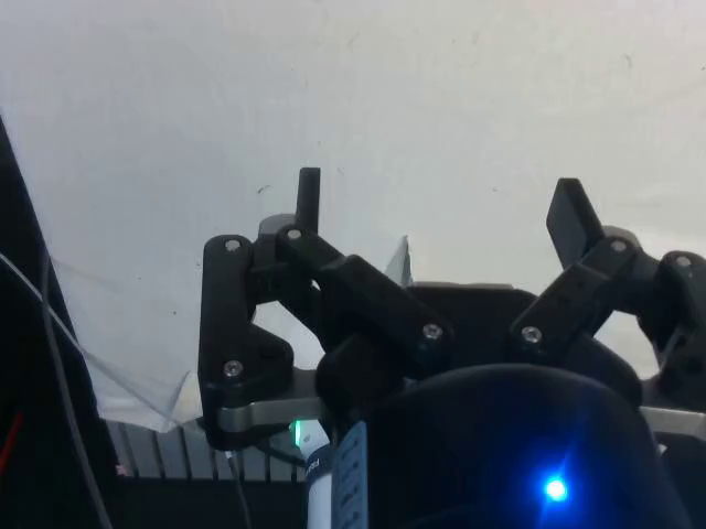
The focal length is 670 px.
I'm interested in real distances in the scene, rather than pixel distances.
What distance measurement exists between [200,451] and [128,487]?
0.159 m

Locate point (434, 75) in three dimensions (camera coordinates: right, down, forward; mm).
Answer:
(67, -171, 571)

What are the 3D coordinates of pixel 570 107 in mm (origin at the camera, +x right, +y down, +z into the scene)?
(190, -149, 594)

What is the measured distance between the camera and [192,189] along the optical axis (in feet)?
2.156

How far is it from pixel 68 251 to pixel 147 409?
11.78 inches

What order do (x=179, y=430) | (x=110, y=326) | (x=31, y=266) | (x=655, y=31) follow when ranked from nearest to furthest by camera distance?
(x=655, y=31) → (x=31, y=266) → (x=110, y=326) → (x=179, y=430)

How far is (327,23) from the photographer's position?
53.9cm

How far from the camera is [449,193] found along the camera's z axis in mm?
660

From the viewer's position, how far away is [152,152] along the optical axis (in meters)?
0.626

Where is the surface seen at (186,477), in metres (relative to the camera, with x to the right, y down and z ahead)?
(-0.264, 0.316, 1.059)

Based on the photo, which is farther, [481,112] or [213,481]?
[213,481]

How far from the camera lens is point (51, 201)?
66.7 centimetres

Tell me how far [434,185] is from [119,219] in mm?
319

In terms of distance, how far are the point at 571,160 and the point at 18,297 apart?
23.86 inches

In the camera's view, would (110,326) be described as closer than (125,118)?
No

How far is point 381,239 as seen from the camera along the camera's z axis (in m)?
0.704

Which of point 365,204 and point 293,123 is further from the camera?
point 365,204

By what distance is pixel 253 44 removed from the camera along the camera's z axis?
1.810ft

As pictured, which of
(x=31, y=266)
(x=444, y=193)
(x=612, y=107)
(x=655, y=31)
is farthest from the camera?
(x=31, y=266)

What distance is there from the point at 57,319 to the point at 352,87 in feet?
1.499

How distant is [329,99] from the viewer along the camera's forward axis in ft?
1.927

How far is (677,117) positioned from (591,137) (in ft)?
0.243

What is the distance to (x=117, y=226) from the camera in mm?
692
